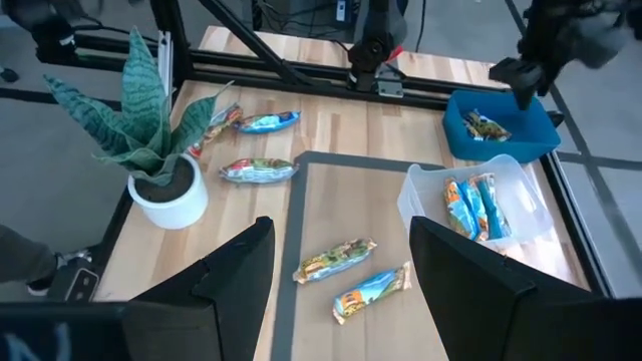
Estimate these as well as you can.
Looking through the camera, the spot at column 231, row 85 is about 66.6cm away.
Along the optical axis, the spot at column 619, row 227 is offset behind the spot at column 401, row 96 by 88.8cm.
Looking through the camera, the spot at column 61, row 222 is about 127.8cm away.
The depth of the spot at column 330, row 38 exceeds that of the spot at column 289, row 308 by 130.9cm.
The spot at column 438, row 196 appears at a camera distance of 56.3cm.
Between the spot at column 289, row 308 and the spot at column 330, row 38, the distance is 160.8cm.
